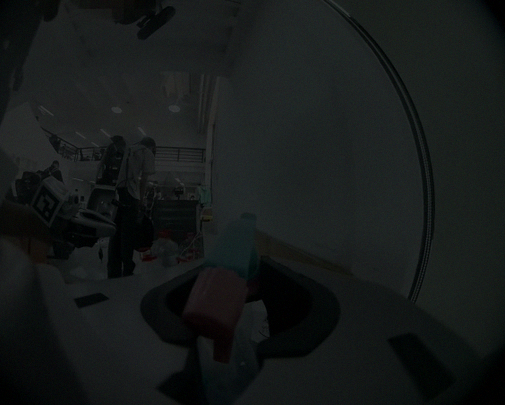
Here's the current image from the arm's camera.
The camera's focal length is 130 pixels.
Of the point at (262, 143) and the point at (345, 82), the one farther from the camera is the point at (262, 143).
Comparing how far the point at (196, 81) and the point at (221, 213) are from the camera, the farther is the point at (196, 81).
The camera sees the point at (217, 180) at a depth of 6 feet.
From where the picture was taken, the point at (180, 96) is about 12 feet away.
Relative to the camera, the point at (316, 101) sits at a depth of 1 foot.
